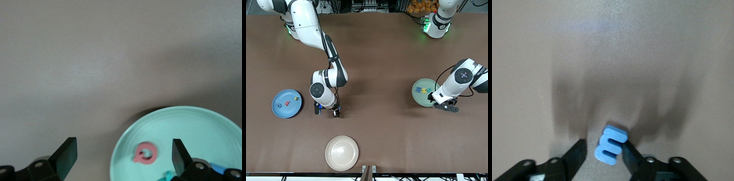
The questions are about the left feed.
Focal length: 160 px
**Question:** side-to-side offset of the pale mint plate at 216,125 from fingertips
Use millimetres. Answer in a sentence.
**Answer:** The arm's lateral step to align the jaws with the pale mint plate at 216,125 is 123 millimetres right.

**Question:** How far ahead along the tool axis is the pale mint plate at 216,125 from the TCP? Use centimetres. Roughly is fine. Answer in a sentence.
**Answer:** Along the tool axis, the pale mint plate at 216,125 sits beyond the tool tip by 6 centimetres.

